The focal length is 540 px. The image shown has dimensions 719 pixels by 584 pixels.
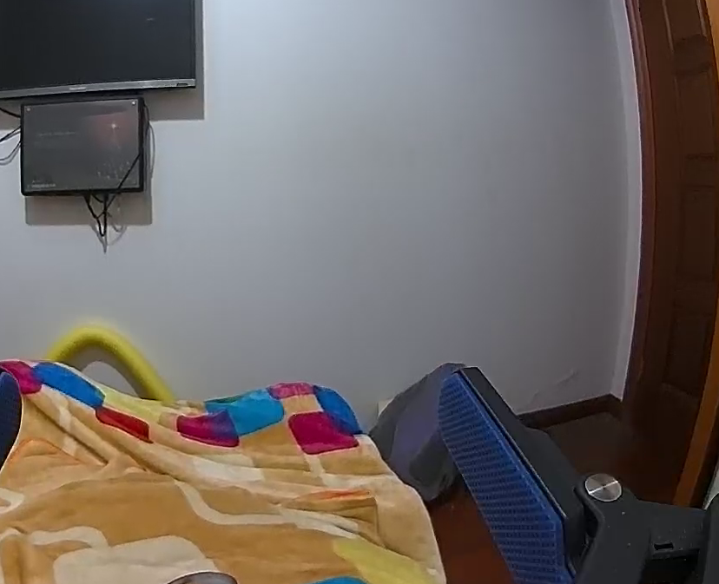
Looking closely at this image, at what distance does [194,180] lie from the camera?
156.2 cm

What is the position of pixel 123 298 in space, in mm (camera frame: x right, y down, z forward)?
(-731, 29, 1566)

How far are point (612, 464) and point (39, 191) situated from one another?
2176 mm

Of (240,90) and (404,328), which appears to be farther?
(404,328)

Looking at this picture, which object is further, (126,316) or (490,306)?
(490,306)

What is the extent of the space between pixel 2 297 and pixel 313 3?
1413 millimetres

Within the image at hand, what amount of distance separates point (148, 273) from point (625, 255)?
6.187 feet

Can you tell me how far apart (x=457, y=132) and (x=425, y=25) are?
0.383m

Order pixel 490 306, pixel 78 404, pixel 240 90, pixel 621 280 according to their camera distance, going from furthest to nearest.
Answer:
pixel 621 280 > pixel 490 306 > pixel 240 90 > pixel 78 404

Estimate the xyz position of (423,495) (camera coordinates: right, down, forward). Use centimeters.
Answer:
(22.1, 62.3, 156.9)

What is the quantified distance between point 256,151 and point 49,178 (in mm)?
647

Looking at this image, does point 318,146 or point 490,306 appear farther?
point 490,306

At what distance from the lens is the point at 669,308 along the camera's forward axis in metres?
1.867

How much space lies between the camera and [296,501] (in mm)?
718

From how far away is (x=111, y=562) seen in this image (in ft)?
1.573

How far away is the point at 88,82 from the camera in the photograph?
1348 mm

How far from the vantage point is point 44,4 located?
125.4cm

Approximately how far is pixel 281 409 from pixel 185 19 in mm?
1168

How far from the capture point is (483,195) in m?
1.846

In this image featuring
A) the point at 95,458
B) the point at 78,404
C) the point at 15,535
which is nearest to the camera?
the point at 15,535

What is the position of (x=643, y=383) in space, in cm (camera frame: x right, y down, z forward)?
(121.8, 40.3, 201.7)

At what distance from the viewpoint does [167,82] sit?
1.420 meters

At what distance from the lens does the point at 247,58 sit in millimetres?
1538
